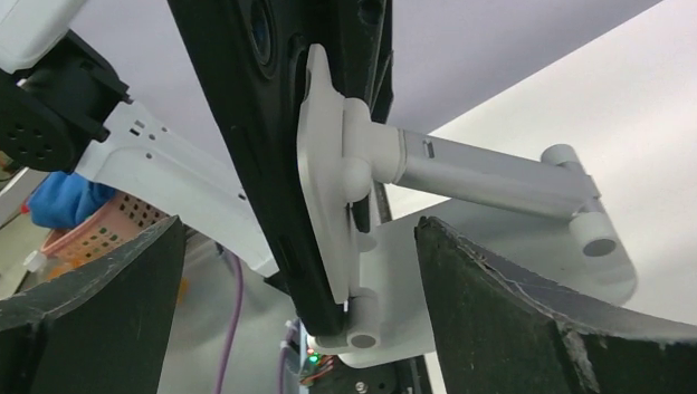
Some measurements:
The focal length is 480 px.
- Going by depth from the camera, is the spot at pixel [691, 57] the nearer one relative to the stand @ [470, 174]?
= no
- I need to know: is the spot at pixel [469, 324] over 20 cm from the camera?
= no
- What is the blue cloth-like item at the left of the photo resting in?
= The blue item is resting in a pinkish basket with holes in its side.
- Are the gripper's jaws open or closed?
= The gripper's jaws are open, with a wide gap between them.
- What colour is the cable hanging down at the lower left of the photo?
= Purple
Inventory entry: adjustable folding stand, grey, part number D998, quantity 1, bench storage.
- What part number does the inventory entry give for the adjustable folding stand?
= The part number given for the stand is D998.
